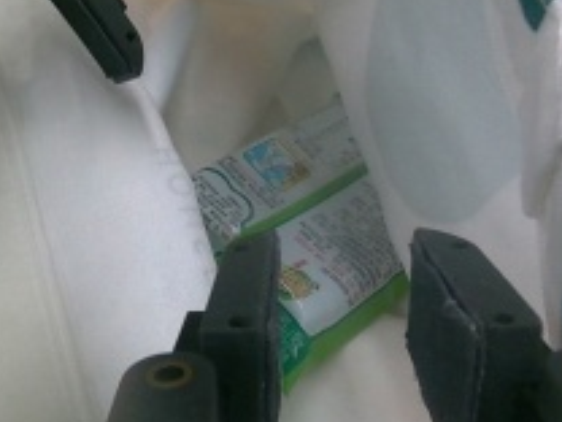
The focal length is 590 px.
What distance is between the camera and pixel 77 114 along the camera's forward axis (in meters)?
0.20

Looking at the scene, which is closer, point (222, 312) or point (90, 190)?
point (222, 312)

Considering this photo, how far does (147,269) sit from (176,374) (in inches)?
4.42

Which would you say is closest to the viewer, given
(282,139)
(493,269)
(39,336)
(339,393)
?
(493,269)

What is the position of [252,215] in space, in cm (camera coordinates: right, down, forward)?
(-1.2, 0.2, 24.6)

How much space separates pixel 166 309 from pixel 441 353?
0.11 meters

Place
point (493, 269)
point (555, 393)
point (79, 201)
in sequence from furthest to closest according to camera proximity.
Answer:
point (79, 201)
point (493, 269)
point (555, 393)

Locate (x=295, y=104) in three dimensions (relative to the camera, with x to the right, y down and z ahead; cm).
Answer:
(0.8, -5.6, 31.2)

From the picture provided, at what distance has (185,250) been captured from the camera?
185mm

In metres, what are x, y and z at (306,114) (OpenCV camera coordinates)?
(0.013, -0.049, 0.306)

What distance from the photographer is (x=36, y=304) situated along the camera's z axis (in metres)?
0.17

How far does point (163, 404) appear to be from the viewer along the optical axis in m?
0.06

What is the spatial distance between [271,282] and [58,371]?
10.0 cm

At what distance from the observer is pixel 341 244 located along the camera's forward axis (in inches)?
9.29

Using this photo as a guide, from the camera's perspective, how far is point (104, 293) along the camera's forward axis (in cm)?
17.4

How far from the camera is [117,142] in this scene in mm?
199

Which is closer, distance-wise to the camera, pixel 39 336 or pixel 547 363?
pixel 547 363

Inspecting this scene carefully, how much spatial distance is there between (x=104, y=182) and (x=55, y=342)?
5.3 centimetres

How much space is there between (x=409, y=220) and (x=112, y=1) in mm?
123

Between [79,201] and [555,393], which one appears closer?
[555,393]

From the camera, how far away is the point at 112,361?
166mm

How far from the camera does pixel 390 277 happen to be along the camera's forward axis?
0.23 metres

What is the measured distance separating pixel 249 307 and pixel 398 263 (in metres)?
0.16
